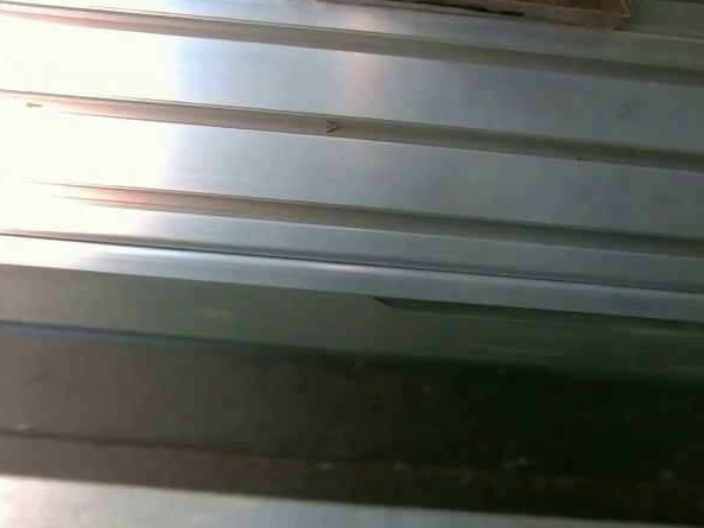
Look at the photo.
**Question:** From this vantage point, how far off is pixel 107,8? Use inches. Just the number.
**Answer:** 8.2

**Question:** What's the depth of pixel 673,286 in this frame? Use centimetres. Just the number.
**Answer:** 21.8

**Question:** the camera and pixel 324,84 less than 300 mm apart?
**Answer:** Yes

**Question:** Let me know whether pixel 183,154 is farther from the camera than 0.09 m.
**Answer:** Yes

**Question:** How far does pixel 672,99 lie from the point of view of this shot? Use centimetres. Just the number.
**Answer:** 21.7

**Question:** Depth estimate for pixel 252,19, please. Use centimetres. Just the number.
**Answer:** 21.0

